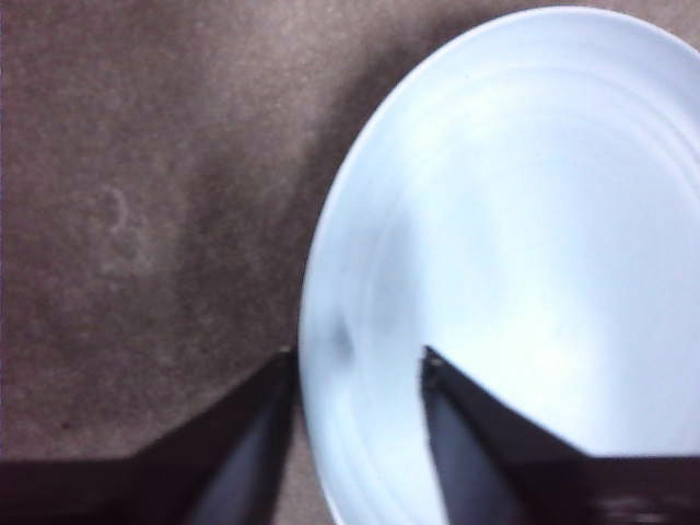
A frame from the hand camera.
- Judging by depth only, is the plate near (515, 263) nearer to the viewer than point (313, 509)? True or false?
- False.
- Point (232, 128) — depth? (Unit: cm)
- 14.4 cm.
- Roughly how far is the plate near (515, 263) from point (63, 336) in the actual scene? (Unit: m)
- 0.138 m.
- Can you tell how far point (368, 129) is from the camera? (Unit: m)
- 0.131 m.
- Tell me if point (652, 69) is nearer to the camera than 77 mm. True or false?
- False.
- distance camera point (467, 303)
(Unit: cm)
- 16.4 cm.
